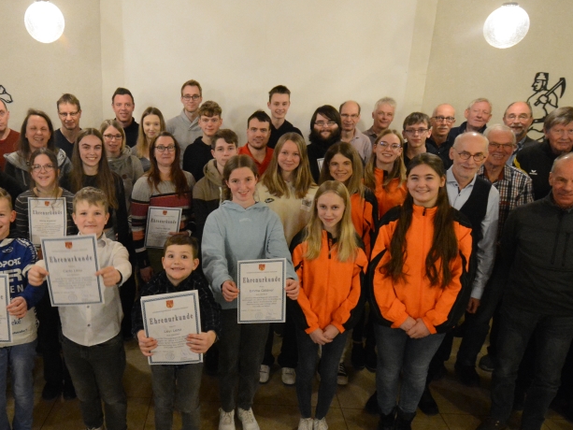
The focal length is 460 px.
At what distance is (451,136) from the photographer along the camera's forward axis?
5.00 metres

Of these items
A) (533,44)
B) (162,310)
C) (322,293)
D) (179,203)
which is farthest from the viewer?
(533,44)

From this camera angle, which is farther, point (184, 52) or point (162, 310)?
point (184, 52)

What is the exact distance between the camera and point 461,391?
3618 mm

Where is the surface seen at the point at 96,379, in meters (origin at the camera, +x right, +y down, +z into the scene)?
(-1.02, 0.88, 2.28)

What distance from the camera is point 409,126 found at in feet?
13.1

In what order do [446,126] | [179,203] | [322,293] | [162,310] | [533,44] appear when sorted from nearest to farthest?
[162,310] → [322,293] → [179,203] → [446,126] → [533,44]

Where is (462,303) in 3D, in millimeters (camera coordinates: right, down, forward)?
(904, 487, 2731)

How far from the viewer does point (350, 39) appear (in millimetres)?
5540

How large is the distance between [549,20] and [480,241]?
3938mm

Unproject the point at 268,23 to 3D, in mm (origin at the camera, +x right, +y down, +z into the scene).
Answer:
(-261, -2127, 5360)

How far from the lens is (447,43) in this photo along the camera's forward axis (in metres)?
5.78

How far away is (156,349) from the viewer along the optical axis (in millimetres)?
2123

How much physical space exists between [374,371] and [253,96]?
331cm

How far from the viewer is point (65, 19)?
498 centimetres

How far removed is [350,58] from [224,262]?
12.6 ft

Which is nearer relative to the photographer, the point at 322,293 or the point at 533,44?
the point at 322,293

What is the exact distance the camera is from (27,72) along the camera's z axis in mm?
5020

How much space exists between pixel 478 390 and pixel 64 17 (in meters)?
5.41

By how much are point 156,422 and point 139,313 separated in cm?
62

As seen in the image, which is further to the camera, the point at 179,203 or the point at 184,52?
the point at 184,52

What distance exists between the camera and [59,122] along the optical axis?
5511mm

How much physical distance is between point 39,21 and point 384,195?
3.57 m
